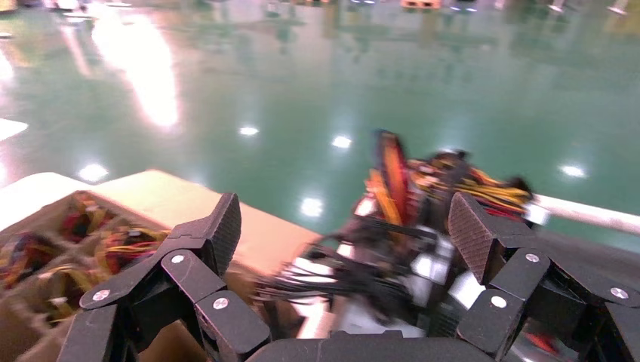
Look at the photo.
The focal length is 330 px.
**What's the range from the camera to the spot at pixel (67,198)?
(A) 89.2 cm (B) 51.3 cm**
B

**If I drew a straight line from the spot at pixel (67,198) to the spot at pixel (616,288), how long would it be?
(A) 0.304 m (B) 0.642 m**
B

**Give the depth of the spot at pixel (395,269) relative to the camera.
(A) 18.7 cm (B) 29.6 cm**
B

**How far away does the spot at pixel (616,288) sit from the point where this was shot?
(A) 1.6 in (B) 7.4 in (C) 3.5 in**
C

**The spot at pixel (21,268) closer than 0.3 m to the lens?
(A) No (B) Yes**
A

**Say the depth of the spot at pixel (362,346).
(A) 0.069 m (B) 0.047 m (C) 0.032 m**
A

